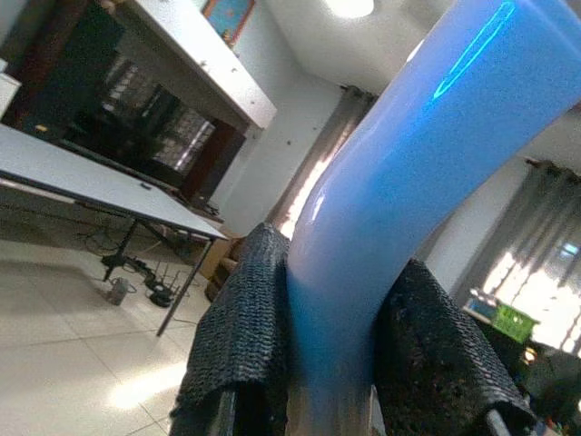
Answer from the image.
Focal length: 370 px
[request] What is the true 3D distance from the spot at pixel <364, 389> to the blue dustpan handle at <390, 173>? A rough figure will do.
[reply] 43mm.
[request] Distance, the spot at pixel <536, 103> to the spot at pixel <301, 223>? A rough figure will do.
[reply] 45mm.
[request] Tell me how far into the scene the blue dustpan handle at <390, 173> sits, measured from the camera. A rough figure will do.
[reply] 63mm.
